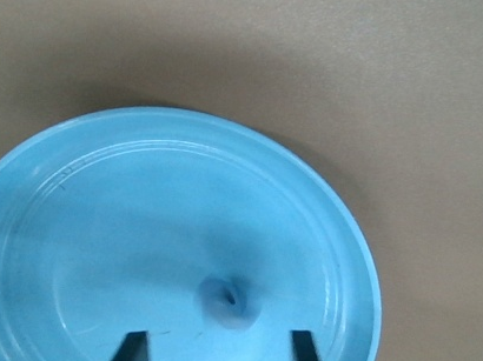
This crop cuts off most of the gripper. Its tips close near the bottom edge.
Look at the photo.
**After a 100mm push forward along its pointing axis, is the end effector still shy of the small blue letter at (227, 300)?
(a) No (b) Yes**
(a) No

